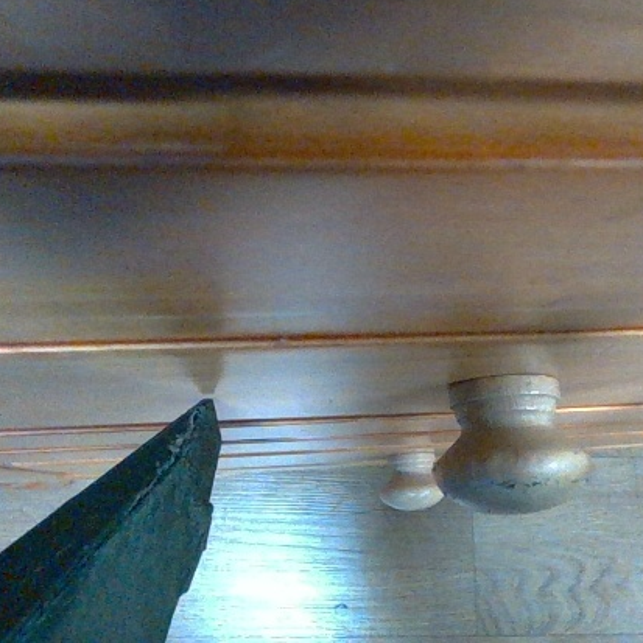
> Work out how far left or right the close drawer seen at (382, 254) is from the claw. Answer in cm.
1cm left
